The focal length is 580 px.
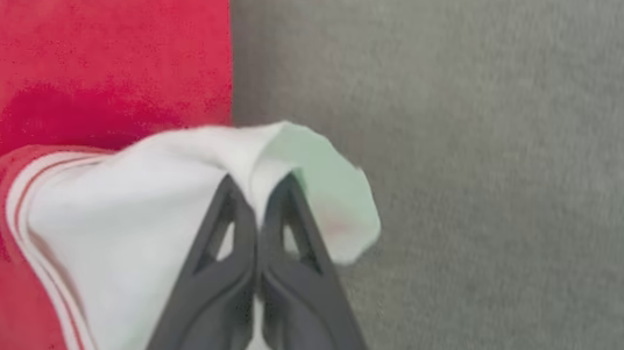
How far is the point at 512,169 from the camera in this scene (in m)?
0.23

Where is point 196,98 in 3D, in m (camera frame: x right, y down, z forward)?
(-0.041, -0.027, 0.202)

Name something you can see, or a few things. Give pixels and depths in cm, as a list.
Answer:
- garment (33, 87): 18.8 cm

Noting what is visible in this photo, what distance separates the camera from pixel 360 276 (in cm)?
22.8

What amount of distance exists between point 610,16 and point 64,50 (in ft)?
0.70

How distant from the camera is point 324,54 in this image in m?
0.25

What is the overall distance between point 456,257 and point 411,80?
0.236ft

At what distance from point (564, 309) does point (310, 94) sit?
12.2cm

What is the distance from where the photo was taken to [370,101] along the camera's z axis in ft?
0.80

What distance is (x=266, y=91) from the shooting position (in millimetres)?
253

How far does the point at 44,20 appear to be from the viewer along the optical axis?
18.6cm

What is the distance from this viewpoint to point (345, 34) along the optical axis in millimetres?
254

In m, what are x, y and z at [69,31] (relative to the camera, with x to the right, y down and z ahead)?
(-0.083, -0.048, 0.188)

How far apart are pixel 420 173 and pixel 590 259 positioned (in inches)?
2.52

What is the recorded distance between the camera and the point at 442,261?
225 mm
